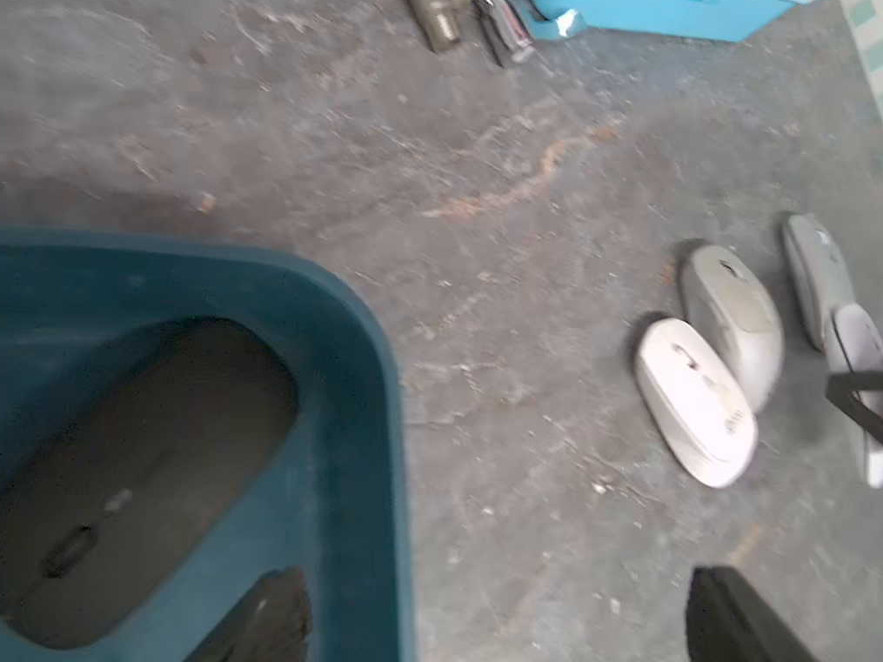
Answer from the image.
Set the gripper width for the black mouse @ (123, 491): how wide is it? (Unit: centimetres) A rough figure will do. 6
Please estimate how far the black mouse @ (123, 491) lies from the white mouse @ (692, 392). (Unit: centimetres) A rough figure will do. 28
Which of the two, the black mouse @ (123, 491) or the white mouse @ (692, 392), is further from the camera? white mouse
